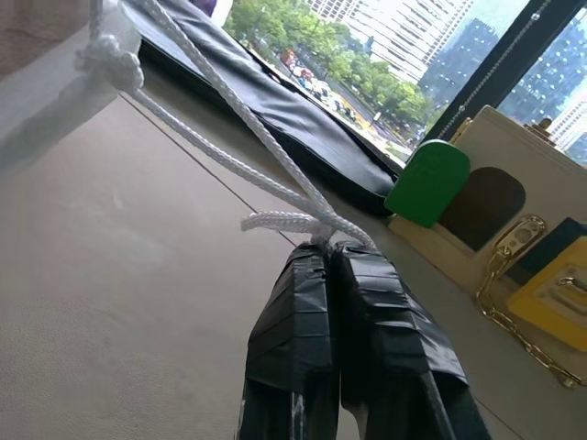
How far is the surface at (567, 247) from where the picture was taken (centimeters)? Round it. That's 24 centimeters.
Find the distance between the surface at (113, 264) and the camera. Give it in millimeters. About 160 millimeters.
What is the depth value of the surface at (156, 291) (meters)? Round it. I'd say 0.16 meters.
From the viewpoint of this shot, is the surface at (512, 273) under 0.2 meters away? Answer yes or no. No.
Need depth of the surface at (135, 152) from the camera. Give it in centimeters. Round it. Maybe 23 centimeters.
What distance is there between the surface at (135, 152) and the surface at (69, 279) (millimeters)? Somewhere around 111 millimeters.
